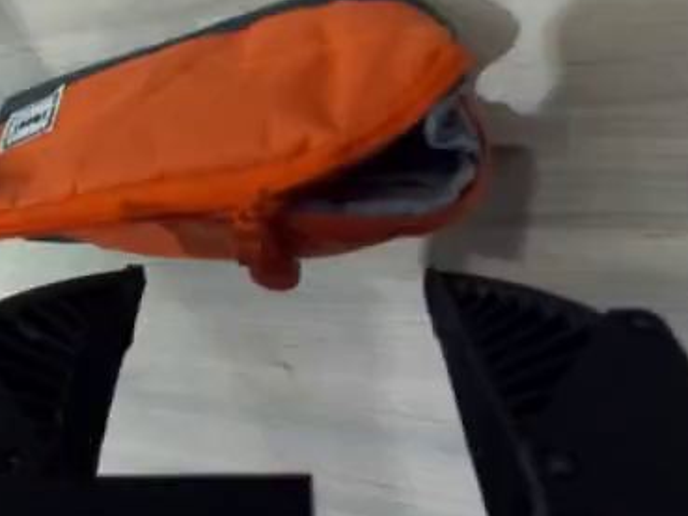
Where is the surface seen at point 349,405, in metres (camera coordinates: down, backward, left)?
(0.069, -0.328, -0.002)

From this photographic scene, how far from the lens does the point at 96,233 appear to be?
22.4cm

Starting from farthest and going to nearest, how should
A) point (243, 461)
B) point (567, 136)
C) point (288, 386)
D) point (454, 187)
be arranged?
point (243, 461), point (288, 386), point (567, 136), point (454, 187)

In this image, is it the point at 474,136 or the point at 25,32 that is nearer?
the point at 474,136

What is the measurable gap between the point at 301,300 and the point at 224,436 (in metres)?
0.104

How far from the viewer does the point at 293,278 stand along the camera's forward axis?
0.710ft

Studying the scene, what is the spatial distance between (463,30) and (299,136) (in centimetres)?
8.9

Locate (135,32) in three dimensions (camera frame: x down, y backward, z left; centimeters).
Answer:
(-9.8, -28.3, 9.0)

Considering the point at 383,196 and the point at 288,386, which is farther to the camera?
the point at 288,386

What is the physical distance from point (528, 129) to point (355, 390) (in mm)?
144

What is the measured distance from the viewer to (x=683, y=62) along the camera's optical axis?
0.223 m

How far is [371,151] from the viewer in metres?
0.188

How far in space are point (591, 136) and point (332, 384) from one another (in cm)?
16.0

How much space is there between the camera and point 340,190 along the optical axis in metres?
0.208

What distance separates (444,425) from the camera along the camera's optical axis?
0.314 m

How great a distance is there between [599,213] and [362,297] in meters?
0.101

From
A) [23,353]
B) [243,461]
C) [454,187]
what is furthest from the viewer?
[243,461]

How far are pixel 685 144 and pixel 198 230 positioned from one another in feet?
0.528

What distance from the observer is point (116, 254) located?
338 millimetres

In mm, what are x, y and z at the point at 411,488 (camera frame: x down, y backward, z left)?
(110, -336, -31)

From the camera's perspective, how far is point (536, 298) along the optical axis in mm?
161

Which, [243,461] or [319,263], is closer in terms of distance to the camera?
[319,263]

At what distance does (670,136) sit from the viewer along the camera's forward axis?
234mm
